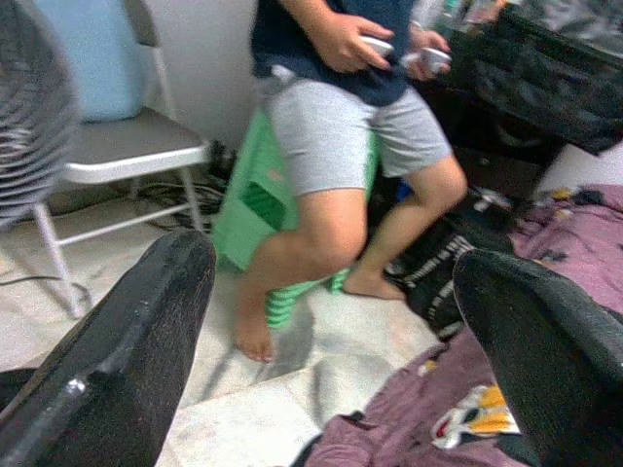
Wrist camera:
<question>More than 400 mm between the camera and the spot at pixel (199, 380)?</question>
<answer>yes</answer>
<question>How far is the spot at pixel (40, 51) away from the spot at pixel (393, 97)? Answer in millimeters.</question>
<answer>~662 mm</answer>
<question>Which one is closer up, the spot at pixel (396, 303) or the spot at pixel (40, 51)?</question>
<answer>The spot at pixel (40, 51) is closer.</answer>
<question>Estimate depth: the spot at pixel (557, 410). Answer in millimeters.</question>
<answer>Approximately 68 mm.</answer>
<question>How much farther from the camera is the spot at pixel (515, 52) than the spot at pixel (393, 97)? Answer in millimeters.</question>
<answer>by 141 mm</answer>
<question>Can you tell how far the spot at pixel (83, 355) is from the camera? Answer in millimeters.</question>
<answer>Roughly 58 mm.</answer>
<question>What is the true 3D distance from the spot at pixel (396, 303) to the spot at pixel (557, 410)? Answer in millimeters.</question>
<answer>Roughly 1271 mm.</answer>
